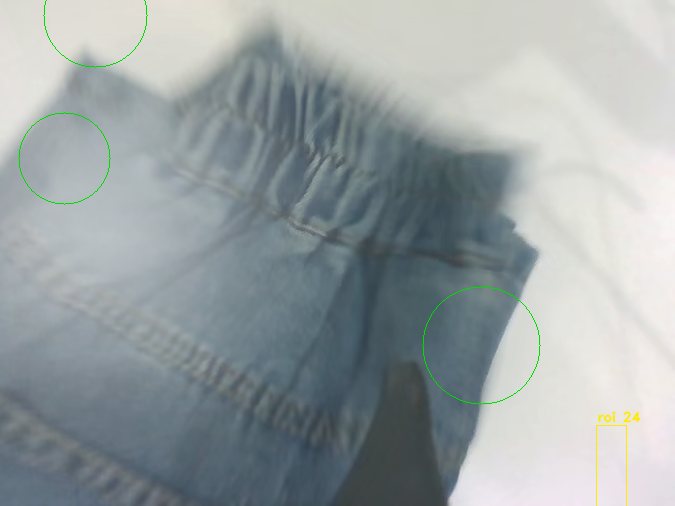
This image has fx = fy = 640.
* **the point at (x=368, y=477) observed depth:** 8.7 cm.
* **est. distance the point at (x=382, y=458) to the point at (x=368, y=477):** 0.5 cm.
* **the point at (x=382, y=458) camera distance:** 9.2 cm.
